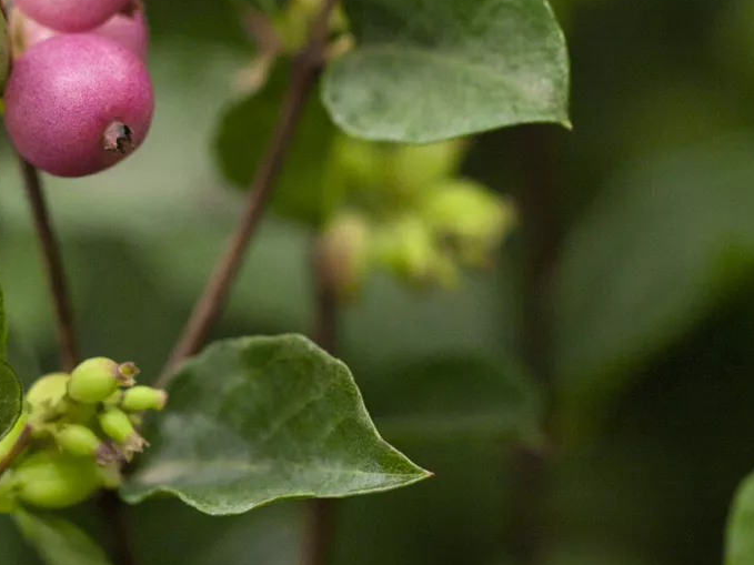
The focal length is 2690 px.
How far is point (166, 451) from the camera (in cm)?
20.1
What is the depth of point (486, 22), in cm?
19.8
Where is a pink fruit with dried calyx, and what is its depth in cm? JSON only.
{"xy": [78, 104], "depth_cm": 18.5}
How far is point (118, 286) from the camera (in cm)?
31.1
